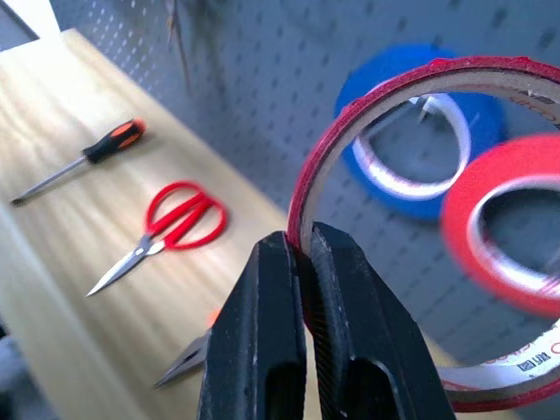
[INFO] lens-to-spot at pixel (92, 77) distance (centimetres): 58.4
[INFO] farther of the spot at pixel (450, 46) and the spot at pixel (310, 318): spot at pixel (450, 46)
[INFO] depth of the spot at pixel (77, 153) (centimetres): 49.3
[INFO] camera-to-spot at pixel (202, 119) distance (centimetres): 48.2
